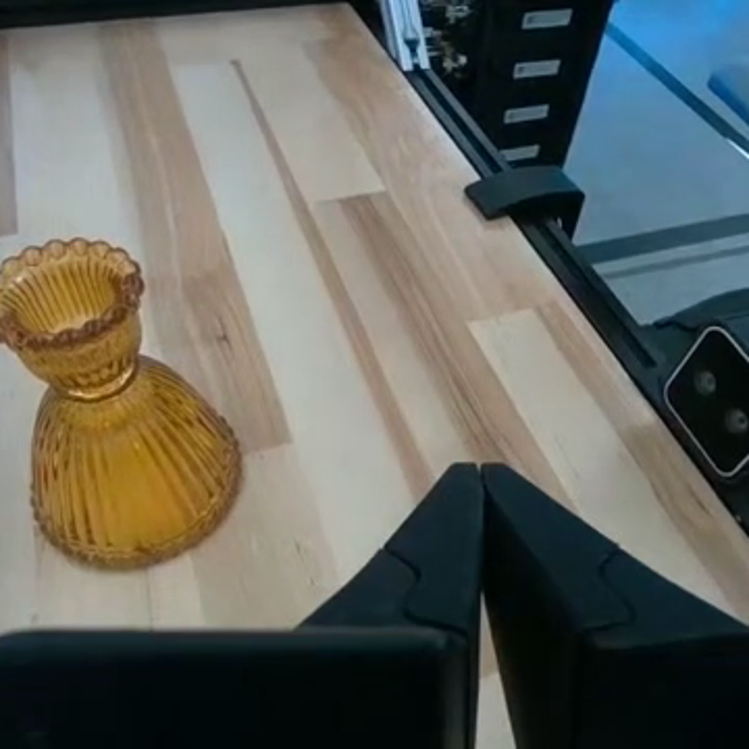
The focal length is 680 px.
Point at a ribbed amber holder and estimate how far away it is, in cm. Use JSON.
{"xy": [136, 454], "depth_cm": 21.3}
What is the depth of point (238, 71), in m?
0.444
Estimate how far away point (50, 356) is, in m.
0.175
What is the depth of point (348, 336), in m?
0.302
